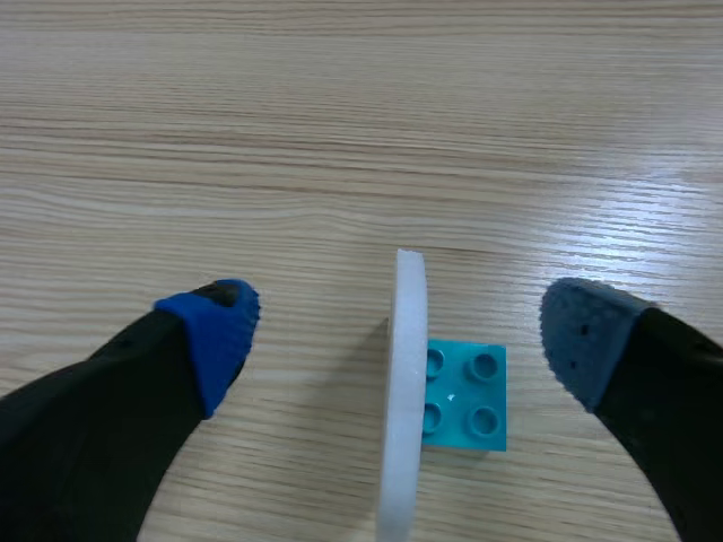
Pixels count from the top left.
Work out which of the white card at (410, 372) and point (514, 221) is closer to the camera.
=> the white card at (410, 372)
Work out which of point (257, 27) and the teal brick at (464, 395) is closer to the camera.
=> the teal brick at (464, 395)
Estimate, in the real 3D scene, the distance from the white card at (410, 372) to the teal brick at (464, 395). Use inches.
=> roughly 2.4 inches
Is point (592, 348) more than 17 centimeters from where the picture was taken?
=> nope
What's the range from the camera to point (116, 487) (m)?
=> roughly 0.075 meters
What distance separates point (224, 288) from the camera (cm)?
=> roughly 10.8 centimeters
